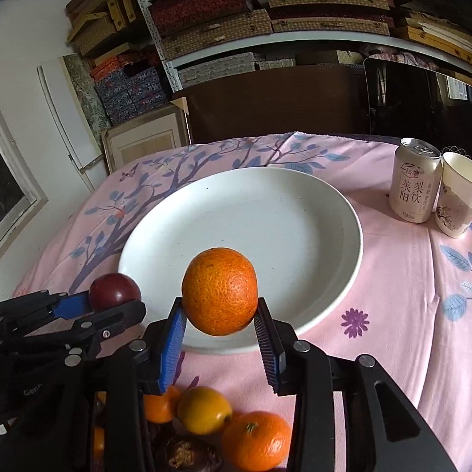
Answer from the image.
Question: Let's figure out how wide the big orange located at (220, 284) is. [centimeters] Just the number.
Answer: 3.6

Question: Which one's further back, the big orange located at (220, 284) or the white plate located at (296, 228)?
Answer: white plate

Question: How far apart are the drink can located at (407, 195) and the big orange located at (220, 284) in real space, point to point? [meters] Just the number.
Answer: 0.239

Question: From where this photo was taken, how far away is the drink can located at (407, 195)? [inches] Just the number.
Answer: 7.2

